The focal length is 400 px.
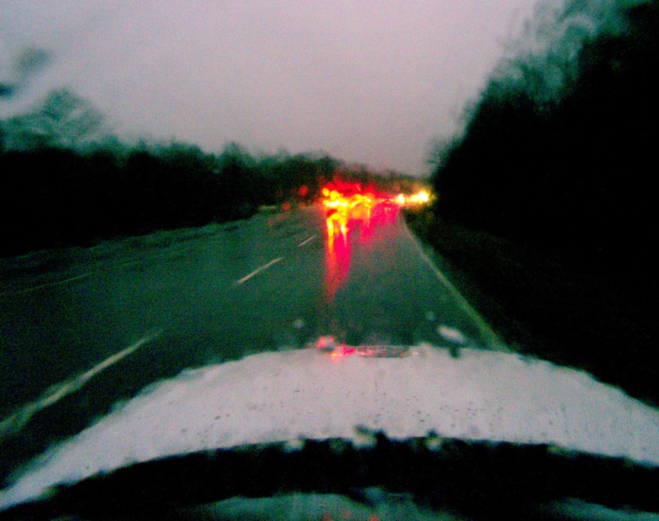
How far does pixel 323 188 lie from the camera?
74.5 metres

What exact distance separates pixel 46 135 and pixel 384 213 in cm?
3177

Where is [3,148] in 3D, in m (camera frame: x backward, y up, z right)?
(-25.75, 6.87, -19.53)

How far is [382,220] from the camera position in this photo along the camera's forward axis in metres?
46.7

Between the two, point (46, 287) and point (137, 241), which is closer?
point (46, 287)

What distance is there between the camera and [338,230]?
3546 cm

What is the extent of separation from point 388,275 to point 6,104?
104ft

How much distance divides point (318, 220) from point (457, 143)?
4647cm

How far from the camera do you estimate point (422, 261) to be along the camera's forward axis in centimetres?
979

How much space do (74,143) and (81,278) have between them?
2571 cm

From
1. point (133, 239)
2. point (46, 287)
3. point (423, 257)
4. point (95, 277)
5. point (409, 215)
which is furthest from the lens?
point (409, 215)

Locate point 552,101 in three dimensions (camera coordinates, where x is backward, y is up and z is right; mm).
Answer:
(-12599, 5484, 7959)

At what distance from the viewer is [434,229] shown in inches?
700

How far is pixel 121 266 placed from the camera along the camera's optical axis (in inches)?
395

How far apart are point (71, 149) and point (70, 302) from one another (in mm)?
28201

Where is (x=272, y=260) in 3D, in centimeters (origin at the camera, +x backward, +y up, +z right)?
(-1022, 5, -131)

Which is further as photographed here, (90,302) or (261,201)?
(261,201)

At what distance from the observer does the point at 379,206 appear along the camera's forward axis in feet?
152

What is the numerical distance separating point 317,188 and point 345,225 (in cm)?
4083

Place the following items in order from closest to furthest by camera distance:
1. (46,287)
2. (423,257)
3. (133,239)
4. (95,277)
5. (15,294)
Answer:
(15,294)
(46,287)
(95,277)
(423,257)
(133,239)

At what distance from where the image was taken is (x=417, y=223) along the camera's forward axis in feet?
78.3

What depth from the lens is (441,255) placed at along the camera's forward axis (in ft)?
36.6

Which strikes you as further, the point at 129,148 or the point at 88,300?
the point at 129,148
